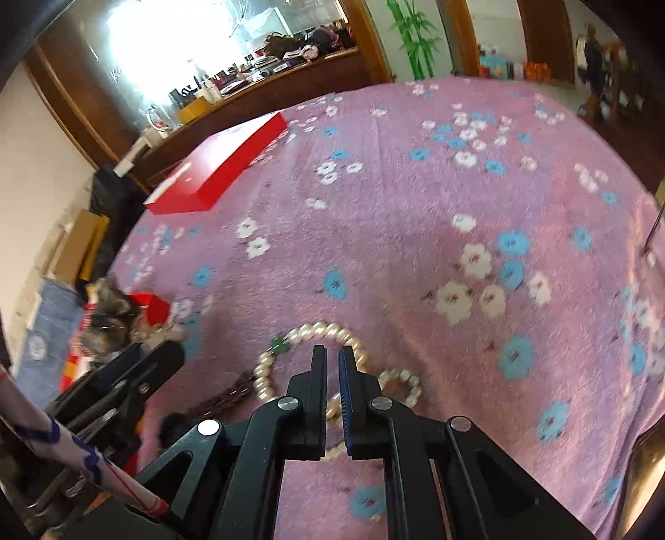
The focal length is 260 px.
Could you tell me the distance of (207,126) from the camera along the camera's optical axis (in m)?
0.63

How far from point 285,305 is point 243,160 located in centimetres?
28.9

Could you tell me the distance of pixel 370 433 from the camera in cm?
7.0

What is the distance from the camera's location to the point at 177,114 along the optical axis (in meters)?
0.60

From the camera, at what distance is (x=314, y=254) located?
0.664ft

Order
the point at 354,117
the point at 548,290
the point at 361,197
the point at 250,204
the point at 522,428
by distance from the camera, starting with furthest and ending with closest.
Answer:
the point at 354,117
the point at 250,204
the point at 361,197
the point at 548,290
the point at 522,428

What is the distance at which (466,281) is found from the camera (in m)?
0.15

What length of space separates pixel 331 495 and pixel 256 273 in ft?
0.58

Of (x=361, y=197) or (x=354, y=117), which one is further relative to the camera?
(x=354, y=117)

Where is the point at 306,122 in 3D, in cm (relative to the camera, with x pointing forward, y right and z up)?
(37.8, -3.9, 28.7)

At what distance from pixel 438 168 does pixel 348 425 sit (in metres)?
0.23

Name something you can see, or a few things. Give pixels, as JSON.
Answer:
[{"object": "pearl strand", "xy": [320, 330]}]

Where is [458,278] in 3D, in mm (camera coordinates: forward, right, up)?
(148, 83, 5)

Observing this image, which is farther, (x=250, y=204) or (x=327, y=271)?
(x=250, y=204)

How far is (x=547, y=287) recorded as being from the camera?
0.392ft

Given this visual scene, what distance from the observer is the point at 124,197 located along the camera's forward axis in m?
0.93

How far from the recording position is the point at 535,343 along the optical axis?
0.355ft

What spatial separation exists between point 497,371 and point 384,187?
17.8 centimetres
